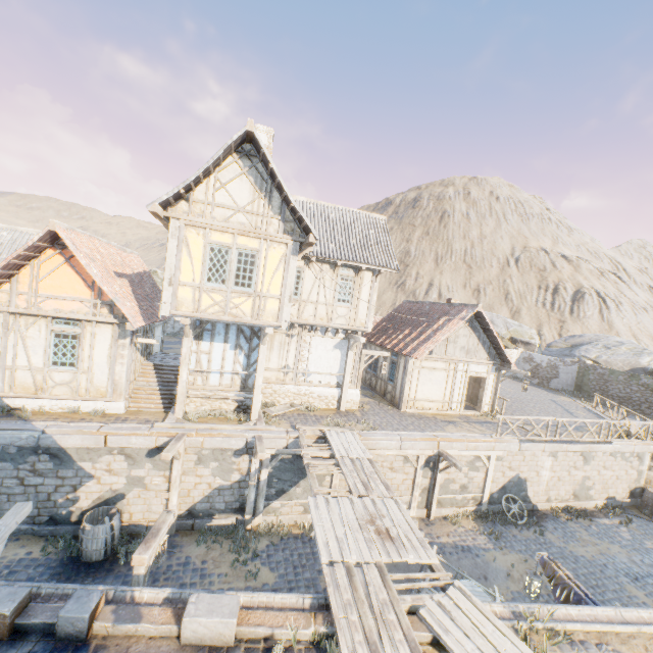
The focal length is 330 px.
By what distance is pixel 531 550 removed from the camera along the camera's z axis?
41.4 feet

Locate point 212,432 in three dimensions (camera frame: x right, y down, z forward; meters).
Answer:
(-3.90, 3.62, 11.20)

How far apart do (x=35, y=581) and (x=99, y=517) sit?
184cm

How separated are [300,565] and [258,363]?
674cm

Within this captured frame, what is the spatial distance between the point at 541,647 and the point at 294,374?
11.8 m

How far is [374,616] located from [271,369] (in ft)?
35.6

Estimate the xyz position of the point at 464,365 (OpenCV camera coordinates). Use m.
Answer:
(7.58, 2.15, 17.89)

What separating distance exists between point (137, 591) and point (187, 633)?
48.7 inches

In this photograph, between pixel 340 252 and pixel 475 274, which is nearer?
pixel 340 252

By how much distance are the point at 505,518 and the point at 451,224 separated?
7533cm

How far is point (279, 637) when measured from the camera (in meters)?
4.87

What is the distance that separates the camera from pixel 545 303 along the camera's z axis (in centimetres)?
5622

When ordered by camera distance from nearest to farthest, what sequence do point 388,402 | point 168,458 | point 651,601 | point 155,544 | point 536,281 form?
point 155,544, point 168,458, point 651,601, point 388,402, point 536,281

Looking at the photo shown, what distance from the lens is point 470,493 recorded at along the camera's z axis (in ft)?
47.4

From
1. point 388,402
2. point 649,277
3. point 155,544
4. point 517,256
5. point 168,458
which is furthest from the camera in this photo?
point 649,277

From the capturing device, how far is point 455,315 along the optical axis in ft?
56.6

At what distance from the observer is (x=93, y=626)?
4574 mm

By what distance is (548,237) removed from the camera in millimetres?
78188

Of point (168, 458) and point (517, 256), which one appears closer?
point (168, 458)

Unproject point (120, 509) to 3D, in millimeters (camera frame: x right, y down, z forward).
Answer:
(-6690, 5960, 10625)

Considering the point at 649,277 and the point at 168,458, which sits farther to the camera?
the point at 649,277

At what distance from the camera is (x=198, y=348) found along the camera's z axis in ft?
41.8

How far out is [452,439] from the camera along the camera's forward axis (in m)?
13.9
